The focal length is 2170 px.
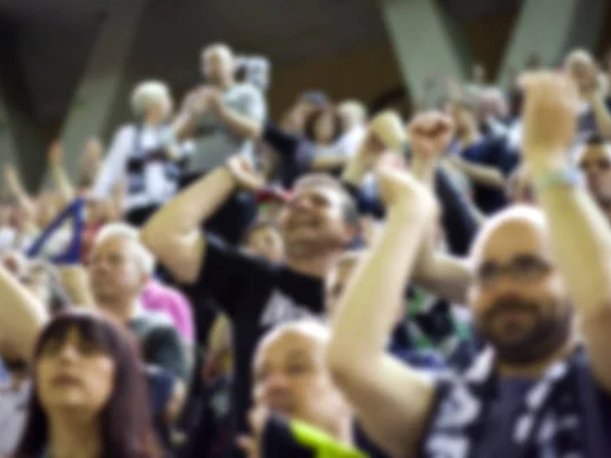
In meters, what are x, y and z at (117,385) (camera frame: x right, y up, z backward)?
(-0.38, -0.32, -4.44)

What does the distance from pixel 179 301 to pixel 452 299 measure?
103 inches

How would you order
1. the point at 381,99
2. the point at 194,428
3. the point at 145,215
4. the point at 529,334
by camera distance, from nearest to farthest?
the point at 529,334, the point at 194,428, the point at 145,215, the point at 381,99

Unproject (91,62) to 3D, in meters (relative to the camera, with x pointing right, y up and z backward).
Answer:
(-1.99, 1.55, -20.15)

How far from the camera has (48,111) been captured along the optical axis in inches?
908

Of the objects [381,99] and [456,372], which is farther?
[381,99]

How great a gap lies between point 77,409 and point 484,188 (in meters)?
4.49

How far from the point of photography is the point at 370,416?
3569mm

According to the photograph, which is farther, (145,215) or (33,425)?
(145,215)

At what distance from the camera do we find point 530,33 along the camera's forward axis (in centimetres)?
1583

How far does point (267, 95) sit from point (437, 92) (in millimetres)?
5644

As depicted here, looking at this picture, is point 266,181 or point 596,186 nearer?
point 596,186

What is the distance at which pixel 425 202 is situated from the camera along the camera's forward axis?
3836 millimetres

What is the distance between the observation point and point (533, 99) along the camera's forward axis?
137 inches

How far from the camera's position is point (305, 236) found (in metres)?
5.31

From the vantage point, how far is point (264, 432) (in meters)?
3.47

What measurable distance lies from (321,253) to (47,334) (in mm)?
1047

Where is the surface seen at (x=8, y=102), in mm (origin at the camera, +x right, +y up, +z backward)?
(-2899, 1237, -21213)

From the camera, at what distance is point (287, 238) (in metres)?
5.37

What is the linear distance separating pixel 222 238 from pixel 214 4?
11.5 metres

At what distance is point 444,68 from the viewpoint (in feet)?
55.7

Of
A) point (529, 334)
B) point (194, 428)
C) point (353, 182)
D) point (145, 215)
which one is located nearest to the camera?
point (529, 334)

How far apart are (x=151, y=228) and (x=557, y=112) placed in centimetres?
209
